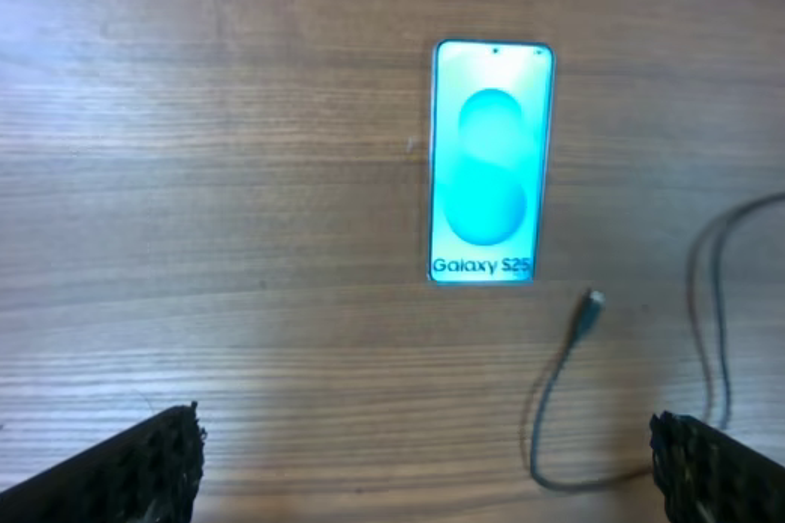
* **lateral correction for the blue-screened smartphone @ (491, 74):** Right
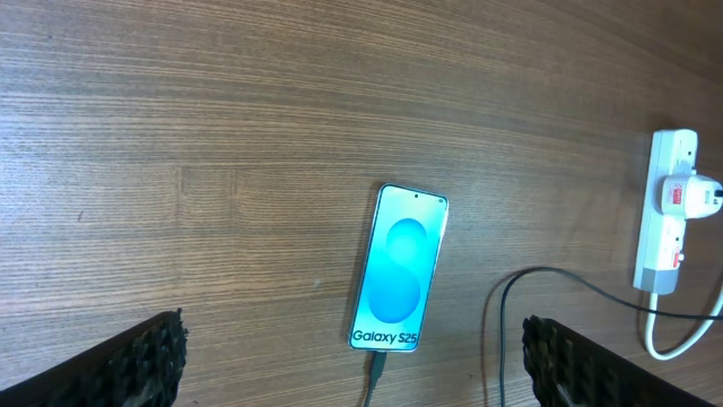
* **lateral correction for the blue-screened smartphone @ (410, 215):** Right
